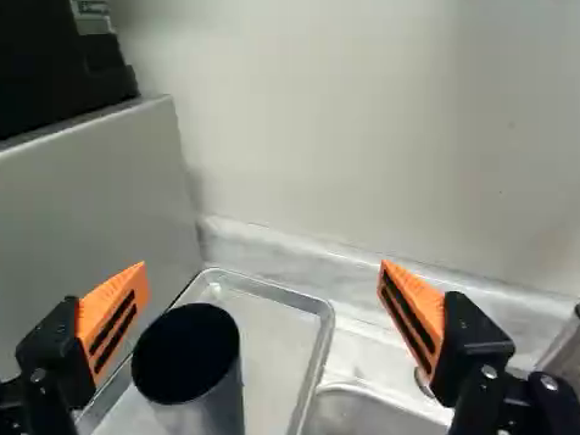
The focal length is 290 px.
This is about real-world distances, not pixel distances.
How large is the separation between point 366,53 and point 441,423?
43.2 centimetres

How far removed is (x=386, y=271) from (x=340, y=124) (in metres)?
0.245

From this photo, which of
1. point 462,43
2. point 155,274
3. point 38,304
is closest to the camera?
point 38,304

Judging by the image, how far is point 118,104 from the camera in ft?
1.000

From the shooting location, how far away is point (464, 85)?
31.3 cm

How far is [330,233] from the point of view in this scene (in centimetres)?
46.8

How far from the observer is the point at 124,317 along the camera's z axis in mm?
149

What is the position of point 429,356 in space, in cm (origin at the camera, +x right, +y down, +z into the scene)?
(6.0, 6.0, 13.5)

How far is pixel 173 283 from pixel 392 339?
13.14 inches

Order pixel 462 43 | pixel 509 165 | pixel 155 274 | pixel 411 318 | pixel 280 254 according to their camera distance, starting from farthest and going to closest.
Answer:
pixel 280 254
pixel 155 274
pixel 509 165
pixel 462 43
pixel 411 318

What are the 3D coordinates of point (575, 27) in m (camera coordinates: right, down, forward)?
(0.250, -0.167, 0.264)

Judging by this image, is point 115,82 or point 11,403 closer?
point 11,403

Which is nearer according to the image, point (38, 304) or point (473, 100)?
point (38, 304)

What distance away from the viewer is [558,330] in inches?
15.71

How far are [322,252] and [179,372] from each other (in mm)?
258

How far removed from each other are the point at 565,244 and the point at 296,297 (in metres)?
0.345

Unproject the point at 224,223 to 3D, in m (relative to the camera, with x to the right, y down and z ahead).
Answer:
(-0.117, 0.011, 0.512)

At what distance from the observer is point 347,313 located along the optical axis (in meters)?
0.484

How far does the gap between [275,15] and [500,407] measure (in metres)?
0.379

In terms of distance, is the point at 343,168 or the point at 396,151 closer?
the point at 396,151

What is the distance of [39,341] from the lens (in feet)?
0.317

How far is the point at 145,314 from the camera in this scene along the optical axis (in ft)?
1.279

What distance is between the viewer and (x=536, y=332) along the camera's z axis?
0.409 m
